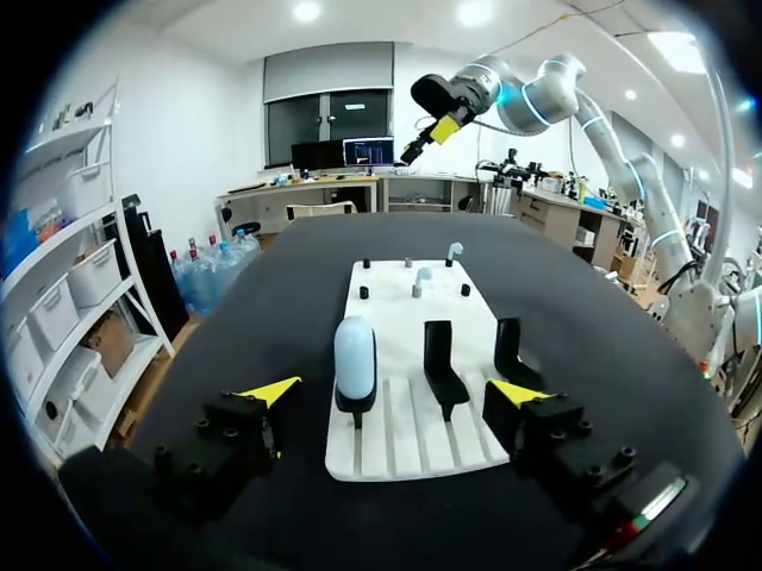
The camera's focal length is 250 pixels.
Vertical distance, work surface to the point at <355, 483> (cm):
0
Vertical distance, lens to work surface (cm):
16
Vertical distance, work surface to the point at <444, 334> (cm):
4
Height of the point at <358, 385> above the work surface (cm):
4
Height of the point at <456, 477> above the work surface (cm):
0
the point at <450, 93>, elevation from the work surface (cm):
28
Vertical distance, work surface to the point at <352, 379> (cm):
4
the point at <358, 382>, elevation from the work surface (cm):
4
